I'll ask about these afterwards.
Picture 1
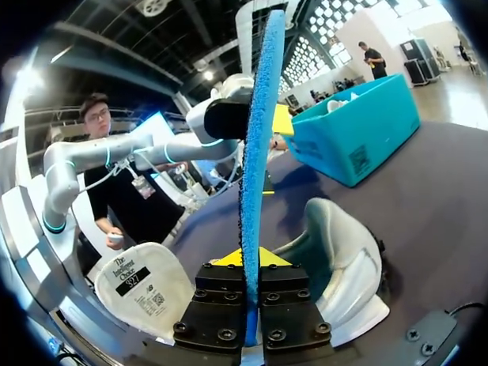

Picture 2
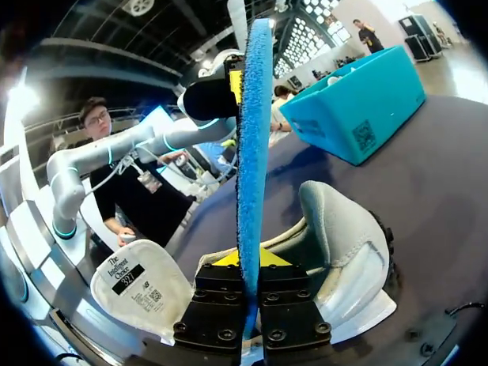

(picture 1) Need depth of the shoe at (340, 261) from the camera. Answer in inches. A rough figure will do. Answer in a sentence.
In camera coordinates, the shoe at (340, 261) has a depth of 3 in.
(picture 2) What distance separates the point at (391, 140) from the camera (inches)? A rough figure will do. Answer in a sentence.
The point at (391, 140) appears at a camera distance of 8 in.
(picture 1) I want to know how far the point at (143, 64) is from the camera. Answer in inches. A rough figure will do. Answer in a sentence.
In camera coordinates, the point at (143, 64) has a depth of 144 in.
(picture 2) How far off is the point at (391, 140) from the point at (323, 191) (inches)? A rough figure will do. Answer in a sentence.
distance from the point at (323, 191) to the point at (391, 140) is roughly 11 in
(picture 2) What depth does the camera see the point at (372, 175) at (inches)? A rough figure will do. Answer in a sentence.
The camera is separated from the point at (372, 175) by 8 in.
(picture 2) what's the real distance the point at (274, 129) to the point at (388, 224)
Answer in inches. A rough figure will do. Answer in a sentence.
The segment joining the point at (274, 129) and the point at (388, 224) has a length of 53 in.
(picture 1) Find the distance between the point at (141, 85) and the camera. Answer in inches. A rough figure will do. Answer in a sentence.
The depth of the point at (141, 85) is 162 in.
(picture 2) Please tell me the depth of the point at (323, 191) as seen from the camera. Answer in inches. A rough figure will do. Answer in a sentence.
The distance between the lens and the point at (323, 191) is 3 in.
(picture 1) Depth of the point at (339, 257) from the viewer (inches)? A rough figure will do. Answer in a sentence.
The point at (339, 257) sits 3 in from the camera.
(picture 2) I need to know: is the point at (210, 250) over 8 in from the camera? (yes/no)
yes
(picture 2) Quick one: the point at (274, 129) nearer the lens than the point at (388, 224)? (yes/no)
no
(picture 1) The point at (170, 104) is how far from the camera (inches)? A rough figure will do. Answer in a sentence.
The point at (170, 104) appears at a camera distance of 239 in.
